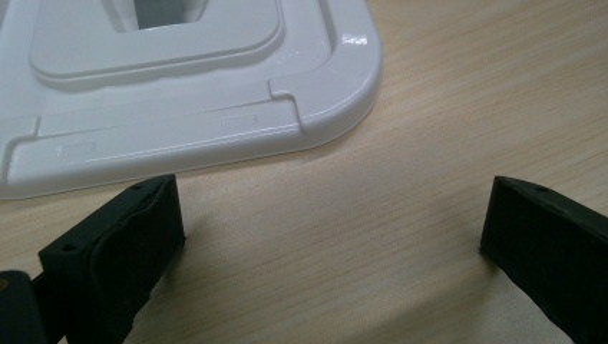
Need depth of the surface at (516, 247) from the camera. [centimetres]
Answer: approx. 7 centimetres
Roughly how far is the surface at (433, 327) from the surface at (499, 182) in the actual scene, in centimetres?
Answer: approx. 4 centimetres
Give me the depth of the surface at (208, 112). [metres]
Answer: approx. 0.11 metres
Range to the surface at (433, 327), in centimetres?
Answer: approx. 9 centimetres
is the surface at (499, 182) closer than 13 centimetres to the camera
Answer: yes
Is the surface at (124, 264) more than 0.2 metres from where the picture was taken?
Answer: no
